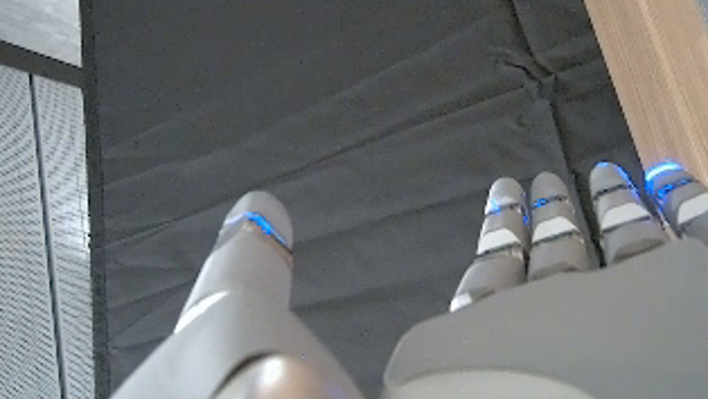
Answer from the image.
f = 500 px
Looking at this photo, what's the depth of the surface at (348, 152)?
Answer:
28.7 inches
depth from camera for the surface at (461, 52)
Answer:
25.8 inches
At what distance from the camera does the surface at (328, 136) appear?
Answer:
29.3 inches
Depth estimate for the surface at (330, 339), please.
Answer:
28.5 inches
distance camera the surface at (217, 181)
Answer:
32.6 inches
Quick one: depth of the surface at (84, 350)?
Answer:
66.2 inches
